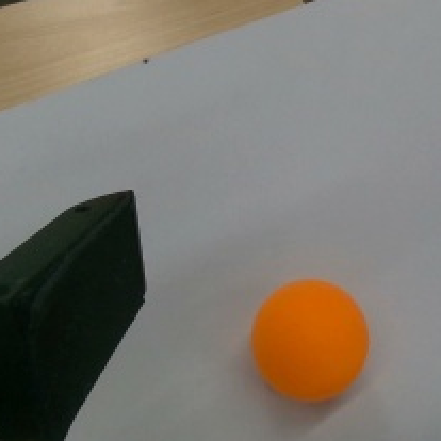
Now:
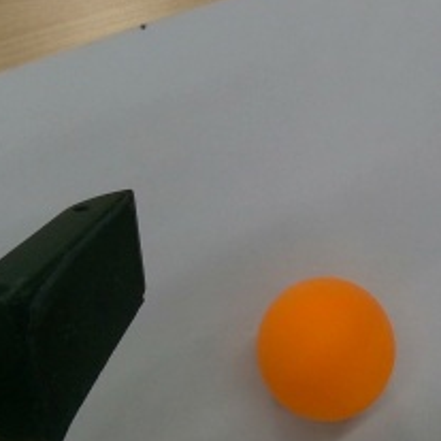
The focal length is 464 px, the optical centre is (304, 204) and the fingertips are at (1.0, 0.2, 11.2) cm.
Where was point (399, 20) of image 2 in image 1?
[379, 48]
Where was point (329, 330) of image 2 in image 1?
[313, 325]
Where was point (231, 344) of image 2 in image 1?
[227, 342]
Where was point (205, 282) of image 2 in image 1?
[202, 286]
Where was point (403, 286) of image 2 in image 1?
[381, 288]
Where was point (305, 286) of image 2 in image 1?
[291, 288]
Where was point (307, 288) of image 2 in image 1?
[293, 289]
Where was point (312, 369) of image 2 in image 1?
[298, 359]
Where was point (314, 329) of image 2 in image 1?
[299, 324]
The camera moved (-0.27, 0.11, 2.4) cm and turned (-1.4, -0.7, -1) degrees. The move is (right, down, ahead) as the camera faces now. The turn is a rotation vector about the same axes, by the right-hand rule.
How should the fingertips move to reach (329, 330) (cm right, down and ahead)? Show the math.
Match in image 1: (313, 325)
Lens distortion: small
With the camera's turn undone = (313, 325) rotated by (1.4, 0.7, 1) degrees = (317, 313)
Shift in y = 313 - 330 = -17 px
Pixels from centre = 313 - 204 = 109 px
Depth = (focal length * move down - pixels from centre * move ahead) / shift = (464 * 0.11 - 109 * 2.4) / (-17) = (51.04 - 261.6) / (-17) = -210.56 / (-17) = 12.4 cm
Right of the camera = (x - centre x) * depth / focal length = (329 - 304) * 12.4 / 464 = 0.7 cm
Down from the camera = (y - centre y) * depth / focal length = (330 - 204) * 12.4 / 464 = 3.4 cm
From the fingertips = (right, down, depth) - fingertips = (0.7, 3.4, 12.4) - (1.0, 0.2, 11.2) = (-0.3, 3.2, 1.2) cm
Would the fingertips close on that exact spot? no
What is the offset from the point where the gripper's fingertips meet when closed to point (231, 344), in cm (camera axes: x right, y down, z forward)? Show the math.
Match in image 1: (227, 342)
Lens distortion: small
With the camera's turn undone = (227, 342) rotated by (1.4, 0.7, 1) degrees = (231, 328)
Shift in y = 328 - 344 = -16 px
Pixels from centre = 328 - 204 = 124 px
Depth = (focal length * move down - pixels from centre * move ahead) / shift = (464 * 0.11 - 124 * 2.4) / (-16) = (51.04 - 297.6) / (-16) = -246.56 / (-16) = 15.4 cm
Right of the camera = (x - centre x) * depth / focal length = (231 - 304) * 15.4 / 464 = -2.4 cm
Down from the camera = (y - centre y) * depth / focal length = (344 - 204) * 15.4 / 464 = 4.6 cm
From the fingertips = (right, down, depth) - fingertips = (-2.4, 4.6, 15.4) - (1.0, 0.2, 11.2) = (-3.4, 4.4, 4.2) cm
Would the fingertips close on that exact spot? no
